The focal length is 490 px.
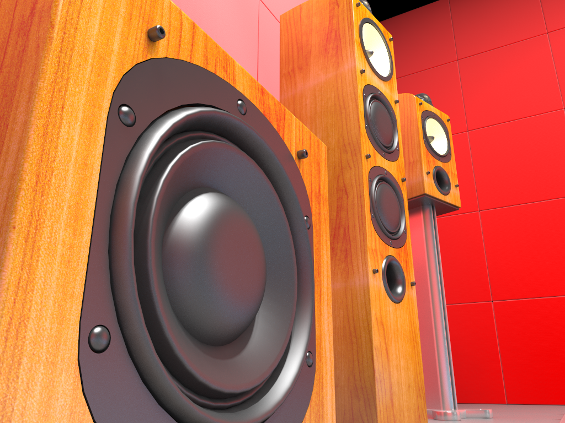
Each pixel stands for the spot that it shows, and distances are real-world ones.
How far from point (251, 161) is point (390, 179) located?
732mm

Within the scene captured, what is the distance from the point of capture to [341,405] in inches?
35.9

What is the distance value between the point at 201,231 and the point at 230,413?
5.1 inches

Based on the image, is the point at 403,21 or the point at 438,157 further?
the point at 403,21

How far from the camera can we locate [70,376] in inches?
9.5

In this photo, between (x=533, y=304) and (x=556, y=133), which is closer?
(x=533, y=304)

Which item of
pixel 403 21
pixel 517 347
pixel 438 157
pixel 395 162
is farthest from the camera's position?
pixel 403 21

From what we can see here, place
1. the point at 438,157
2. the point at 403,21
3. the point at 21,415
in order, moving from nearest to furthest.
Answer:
the point at 21,415
the point at 438,157
the point at 403,21

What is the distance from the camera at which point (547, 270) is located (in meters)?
2.46

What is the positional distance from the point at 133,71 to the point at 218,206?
0.37ft

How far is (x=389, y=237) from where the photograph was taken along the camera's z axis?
104 centimetres

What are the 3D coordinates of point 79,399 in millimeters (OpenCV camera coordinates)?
(-101, 93, 243)

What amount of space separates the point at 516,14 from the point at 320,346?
3.11 m

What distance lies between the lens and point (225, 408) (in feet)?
1.16

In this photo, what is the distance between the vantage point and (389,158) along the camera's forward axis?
114 centimetres

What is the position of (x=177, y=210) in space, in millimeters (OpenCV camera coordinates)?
(-76, -1, 354)

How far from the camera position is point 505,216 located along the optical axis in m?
2.64

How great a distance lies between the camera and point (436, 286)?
1.49 metres

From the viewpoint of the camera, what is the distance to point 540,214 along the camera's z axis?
2549mm

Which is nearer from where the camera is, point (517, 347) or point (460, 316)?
point (517, 347)

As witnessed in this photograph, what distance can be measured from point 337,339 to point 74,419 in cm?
76

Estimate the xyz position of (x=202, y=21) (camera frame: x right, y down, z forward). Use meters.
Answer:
(-0.25, -0.59, 1.52)

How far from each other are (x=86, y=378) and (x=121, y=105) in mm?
162
